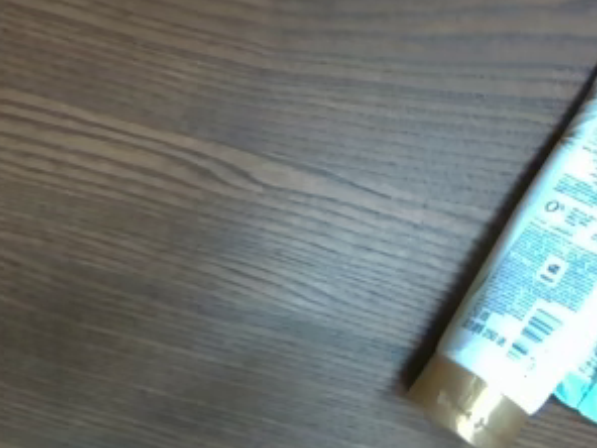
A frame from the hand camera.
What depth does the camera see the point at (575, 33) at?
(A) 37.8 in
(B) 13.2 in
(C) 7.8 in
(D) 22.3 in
B

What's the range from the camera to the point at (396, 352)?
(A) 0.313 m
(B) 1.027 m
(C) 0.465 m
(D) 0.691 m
A

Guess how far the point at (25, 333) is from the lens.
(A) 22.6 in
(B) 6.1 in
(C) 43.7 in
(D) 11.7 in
D

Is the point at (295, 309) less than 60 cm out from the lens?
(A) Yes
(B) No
A

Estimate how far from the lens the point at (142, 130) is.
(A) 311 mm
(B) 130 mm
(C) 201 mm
A

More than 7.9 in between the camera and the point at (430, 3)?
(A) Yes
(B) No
A

